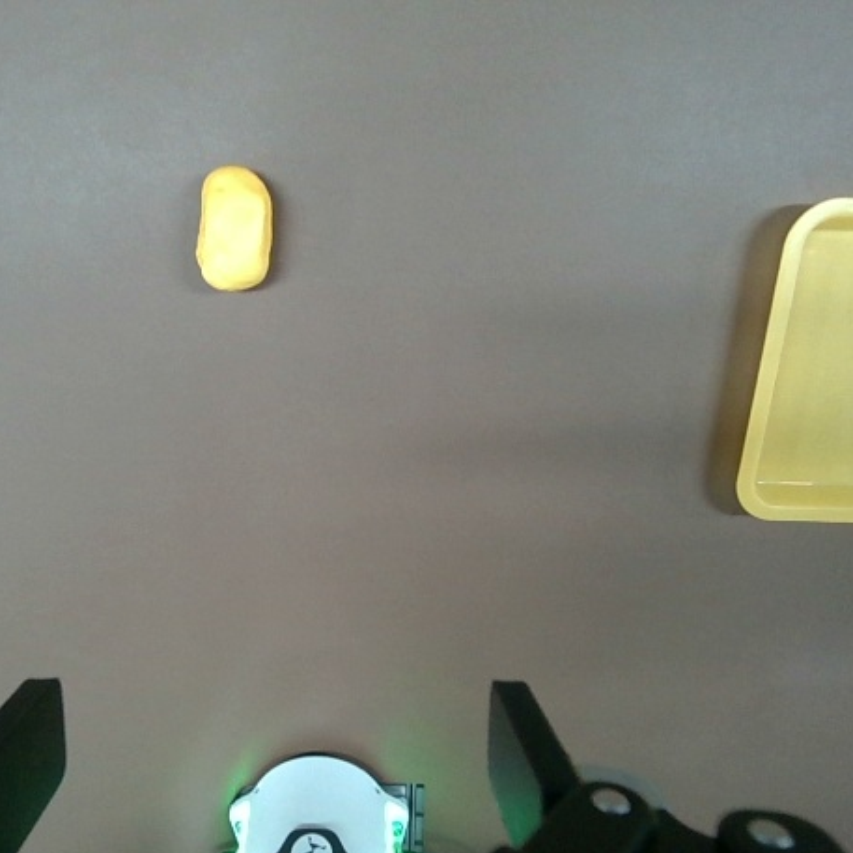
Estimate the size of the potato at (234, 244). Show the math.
Physical size: about 9.3 cm
Edges: (234, 165), (234, 292)
Apparent size = 292 - 165 = 127 px
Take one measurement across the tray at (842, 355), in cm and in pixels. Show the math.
Physical size: about 26.2 cm
Edges: (824, 202), (824, 521)
Apparent size = 521 - 202 = 319 px
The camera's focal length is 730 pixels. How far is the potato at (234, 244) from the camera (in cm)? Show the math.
Depth = focal length * physical size / apparent size = 730 * 9.3 / 127 = 53.5 cm
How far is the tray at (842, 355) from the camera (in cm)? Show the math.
Depth = focal length * physical size / apparent size = 730 * 26.2 / 319 = 60.0 cm
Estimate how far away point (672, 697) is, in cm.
69.0
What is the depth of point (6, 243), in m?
0.600
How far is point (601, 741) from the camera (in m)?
0.708
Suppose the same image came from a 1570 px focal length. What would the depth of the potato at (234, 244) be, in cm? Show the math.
Depth = focal length * physical size / apparent size = 1570 * 9.3 / 127 = 115.0 cm
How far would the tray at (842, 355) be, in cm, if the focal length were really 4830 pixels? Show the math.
Depth = focal length * physical size / apparent size = 4830 * 26.2 / 319 = 396.7 cm
